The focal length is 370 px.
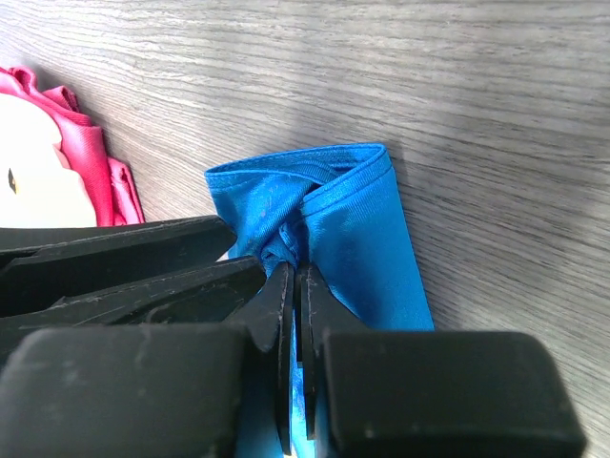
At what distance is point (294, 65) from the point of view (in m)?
0.134

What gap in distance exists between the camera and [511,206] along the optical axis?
0.328ft

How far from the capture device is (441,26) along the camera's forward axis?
9.7 cm

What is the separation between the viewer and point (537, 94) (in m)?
0.088

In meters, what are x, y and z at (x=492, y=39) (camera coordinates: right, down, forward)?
(0.045, -0.046, 0.090)

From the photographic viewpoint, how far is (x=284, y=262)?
142mm

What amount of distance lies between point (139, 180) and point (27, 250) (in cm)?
16.0

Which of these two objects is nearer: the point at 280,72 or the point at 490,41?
the point at 490,41

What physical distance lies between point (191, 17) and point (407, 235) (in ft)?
0.444

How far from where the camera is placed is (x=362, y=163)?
11.2cm

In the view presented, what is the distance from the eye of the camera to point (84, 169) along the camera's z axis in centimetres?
27.5

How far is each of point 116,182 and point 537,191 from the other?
0.879ft

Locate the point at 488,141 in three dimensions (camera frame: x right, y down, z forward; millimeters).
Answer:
(48, -23, 98)

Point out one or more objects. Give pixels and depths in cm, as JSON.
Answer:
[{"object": "napkin", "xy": [362, 239], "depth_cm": 11.6}, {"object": "pink cloth", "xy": [88, 154], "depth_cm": 27.0}, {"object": "white cloth", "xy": [38, 191], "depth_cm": 30.6}]

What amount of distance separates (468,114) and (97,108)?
268 millimetres

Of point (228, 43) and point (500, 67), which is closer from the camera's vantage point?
point (500, 67)

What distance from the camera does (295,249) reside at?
0.436 ft

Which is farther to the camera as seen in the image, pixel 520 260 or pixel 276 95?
pixel 276 95
